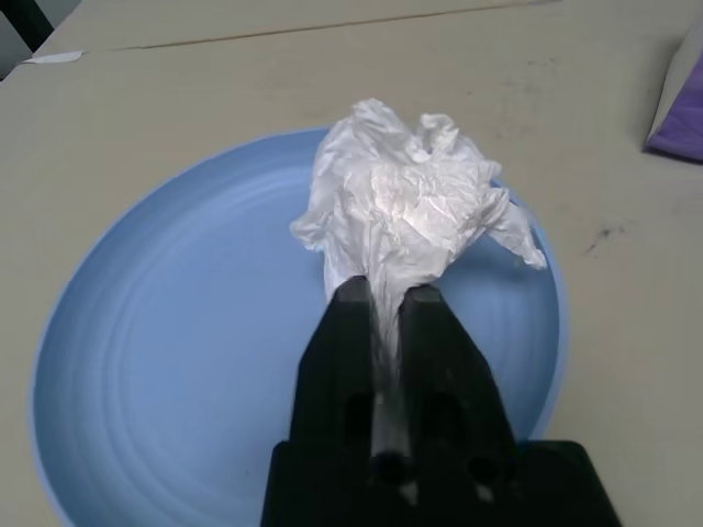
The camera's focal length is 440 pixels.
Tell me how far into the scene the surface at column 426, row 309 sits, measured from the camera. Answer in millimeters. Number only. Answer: 96
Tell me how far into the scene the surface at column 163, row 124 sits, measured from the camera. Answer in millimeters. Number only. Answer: 302
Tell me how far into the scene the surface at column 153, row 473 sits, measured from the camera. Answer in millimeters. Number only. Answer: 142
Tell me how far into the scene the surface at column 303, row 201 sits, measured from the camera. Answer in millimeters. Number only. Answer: 216
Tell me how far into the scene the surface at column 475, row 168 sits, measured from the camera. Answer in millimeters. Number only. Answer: 115
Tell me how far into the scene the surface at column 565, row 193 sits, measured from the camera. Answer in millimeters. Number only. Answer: 211
